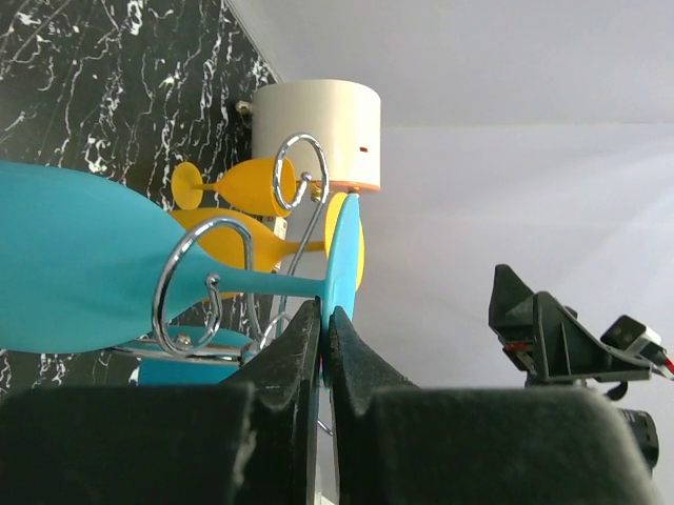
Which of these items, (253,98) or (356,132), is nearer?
(356,132)

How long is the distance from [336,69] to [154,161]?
0.487 metres

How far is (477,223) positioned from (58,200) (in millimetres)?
863

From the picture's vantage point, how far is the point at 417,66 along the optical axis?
2.745 feet

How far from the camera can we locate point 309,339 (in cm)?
10.3

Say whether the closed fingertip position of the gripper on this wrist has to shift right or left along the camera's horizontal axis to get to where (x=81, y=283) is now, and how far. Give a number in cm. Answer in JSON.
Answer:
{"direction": "left", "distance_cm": 8.1}

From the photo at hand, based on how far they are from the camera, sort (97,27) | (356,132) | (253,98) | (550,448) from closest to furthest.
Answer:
(550,448) → (97,27) → (356,132) → (253,98)

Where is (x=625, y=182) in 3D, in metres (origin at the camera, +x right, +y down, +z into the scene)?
(0.595, -0.147, 0.821)

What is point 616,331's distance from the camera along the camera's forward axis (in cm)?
44.9

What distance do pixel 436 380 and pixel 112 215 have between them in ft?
2.610

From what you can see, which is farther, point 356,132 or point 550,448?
point 356,132

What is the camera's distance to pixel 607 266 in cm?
78.4

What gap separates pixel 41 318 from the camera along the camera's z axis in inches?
5.44

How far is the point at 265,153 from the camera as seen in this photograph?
70.5cm

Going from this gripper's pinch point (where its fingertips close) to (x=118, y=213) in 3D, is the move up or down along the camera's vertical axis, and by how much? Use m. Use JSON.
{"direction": "up", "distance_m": 0.034}

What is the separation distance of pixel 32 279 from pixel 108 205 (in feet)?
0.110

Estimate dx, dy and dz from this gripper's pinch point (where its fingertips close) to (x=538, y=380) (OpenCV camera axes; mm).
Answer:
(202, 100, 242)

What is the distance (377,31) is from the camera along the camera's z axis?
0.766 meters

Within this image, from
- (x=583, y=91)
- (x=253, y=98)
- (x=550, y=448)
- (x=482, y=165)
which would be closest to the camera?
(x=550, y=448)

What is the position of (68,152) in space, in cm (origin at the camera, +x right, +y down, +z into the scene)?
(-28.3, -11.3, 44.5)

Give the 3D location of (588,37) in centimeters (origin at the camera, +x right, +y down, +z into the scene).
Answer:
(44.4, -37.4, 69.9)

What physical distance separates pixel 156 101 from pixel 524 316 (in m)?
0.551

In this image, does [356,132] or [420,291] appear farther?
[420,291]

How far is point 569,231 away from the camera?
826 millimetres

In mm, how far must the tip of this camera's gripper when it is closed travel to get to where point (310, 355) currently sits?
55

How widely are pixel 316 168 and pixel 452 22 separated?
367 mm

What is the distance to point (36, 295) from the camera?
0.439 feet
